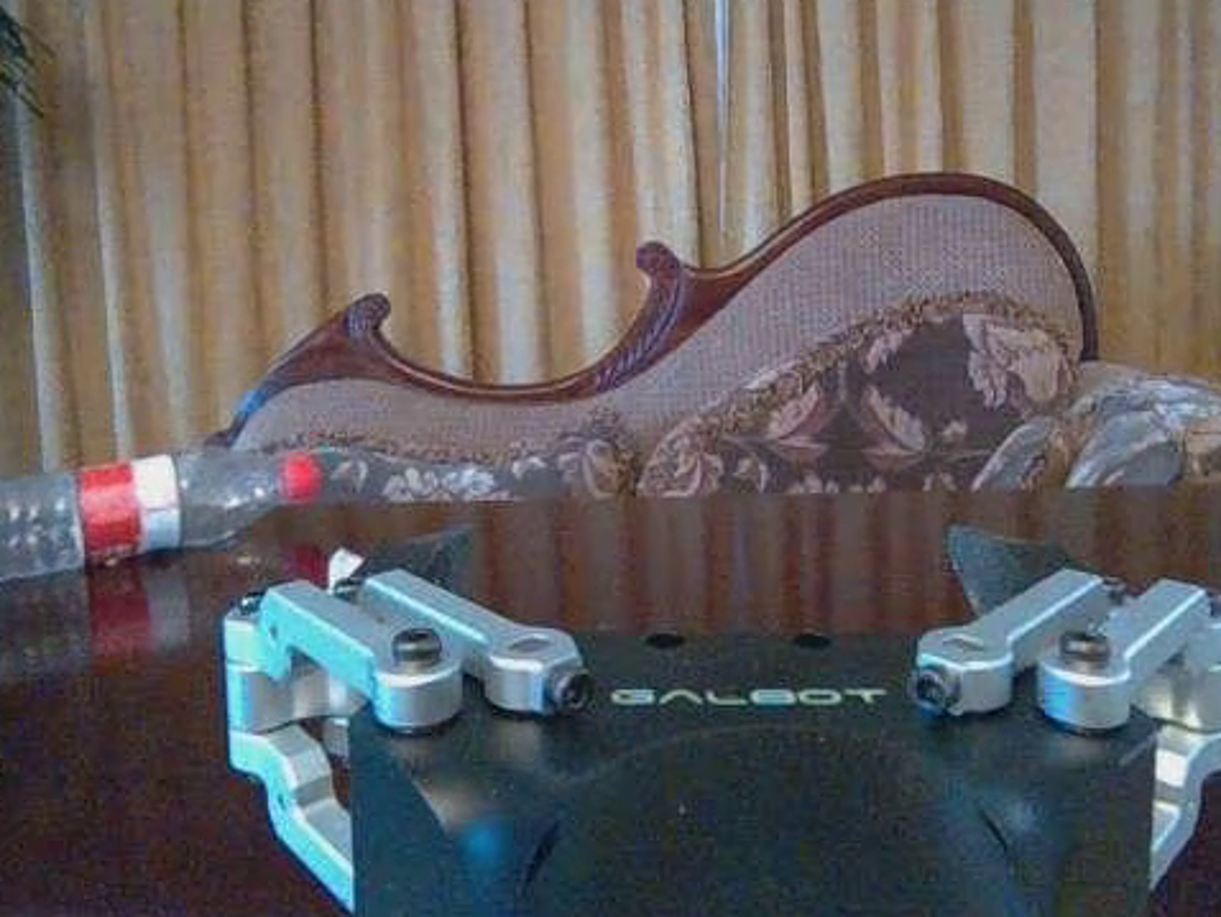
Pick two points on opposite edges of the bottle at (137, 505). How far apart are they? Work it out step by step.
True size ≈ 5.6 cm
Edges: (131, 461), (144, 550)
Apparent size = √((144 - 131)² + (550 - 461)²) = 90 px
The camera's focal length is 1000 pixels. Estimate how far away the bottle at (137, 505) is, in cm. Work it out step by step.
Distance from the camera = focal length · true size / apparent size = 1000 · 5.6 / 90 = 62.2 cm
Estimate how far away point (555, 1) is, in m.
2.385
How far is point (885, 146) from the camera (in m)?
2.408
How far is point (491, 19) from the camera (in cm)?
239.2
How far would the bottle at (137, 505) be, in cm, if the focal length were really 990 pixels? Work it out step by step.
Distance from the camera = focal length · true size / apparent size = 990 · 5.6 / 90 = 61.6 cm
